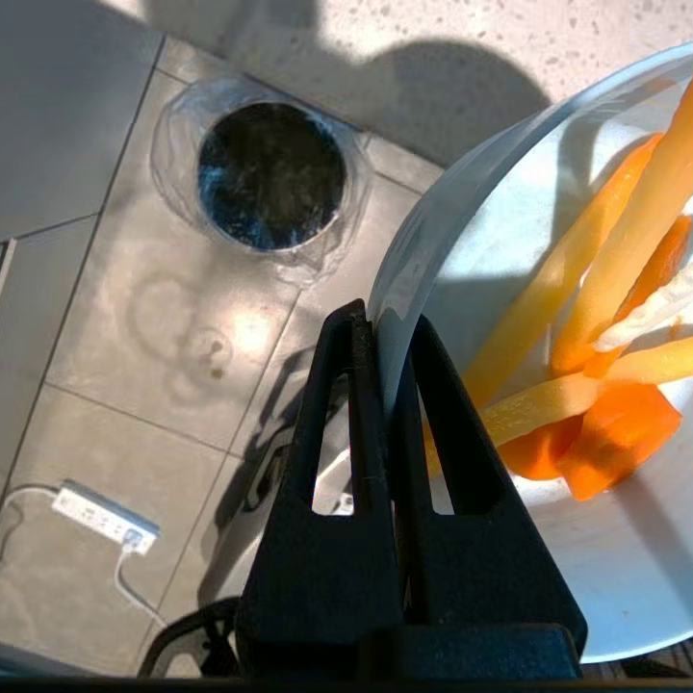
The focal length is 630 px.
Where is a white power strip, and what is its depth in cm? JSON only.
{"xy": [79, 503], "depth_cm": 122.3}
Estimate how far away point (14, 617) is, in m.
1.329
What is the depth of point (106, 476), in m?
1.235
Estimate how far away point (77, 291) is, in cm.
110.7
